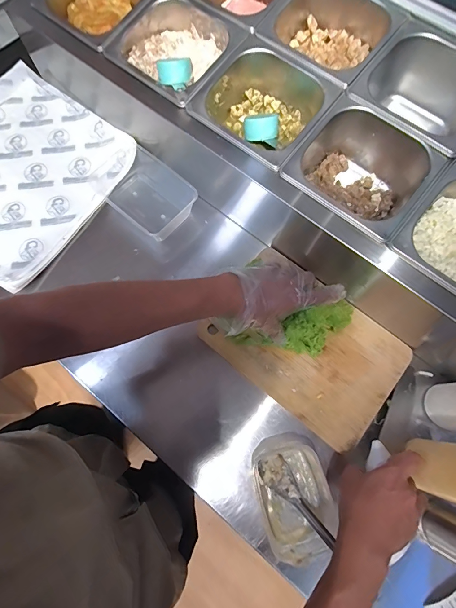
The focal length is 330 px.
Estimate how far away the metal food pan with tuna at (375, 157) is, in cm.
49.0
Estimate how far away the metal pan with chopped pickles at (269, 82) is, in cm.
51.5
